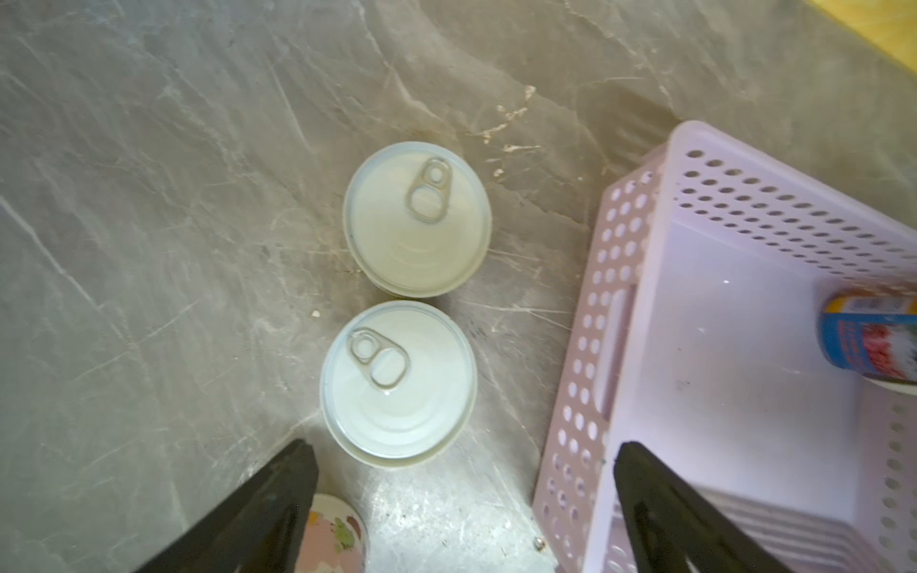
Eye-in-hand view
fingertip-to-basket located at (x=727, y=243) lateral offset: Right 231 millimetres
forward distance from the fingertips along the approach axis to the basket: 197 millimetres
